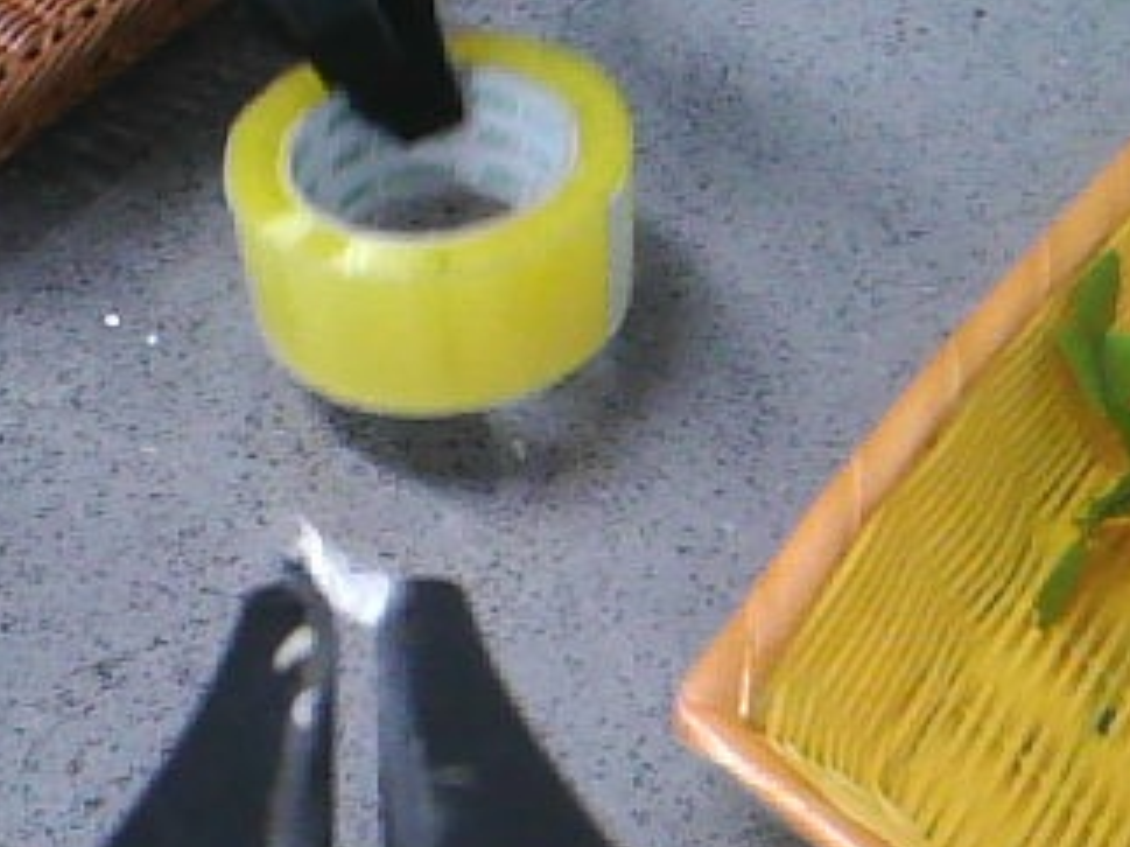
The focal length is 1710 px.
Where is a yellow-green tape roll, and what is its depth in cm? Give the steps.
Pixel: (442, 274)
Endpoints: (246, 269), (626, 190)
Span in pixels = sqrt((626 - 246)^2 + (269 - 190)^2) = 388 px
Actual span: about 10.2 cm
Depth = focal length * actual span / span in pixels = 1710 * 10.2 / 388 = 45.0 cm
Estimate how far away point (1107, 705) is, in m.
0.426
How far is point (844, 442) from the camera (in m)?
0.490
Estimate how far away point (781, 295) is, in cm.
52.6
